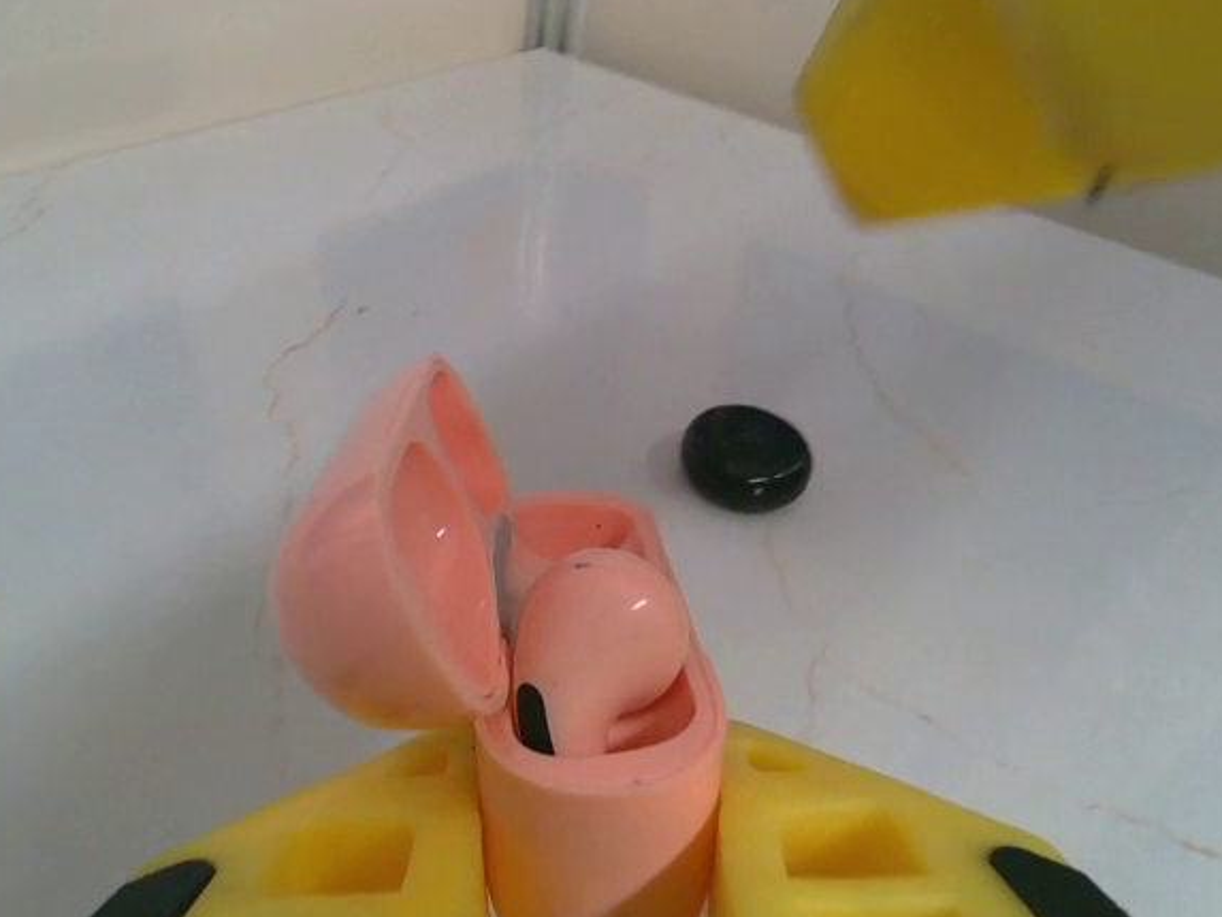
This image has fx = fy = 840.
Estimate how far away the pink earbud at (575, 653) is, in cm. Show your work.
Real size ≈ 1.5 cm
Edges: (515, 653), (685, 653)
Apparent size = 685 − 515 = 170 px
Distance = focal length × real size ÷ apparent size = 840 × 1.5 ÷ 170 = 7.4 cm
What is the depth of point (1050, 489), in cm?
33.9
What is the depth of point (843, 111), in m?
0.07
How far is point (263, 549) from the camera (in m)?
0.27
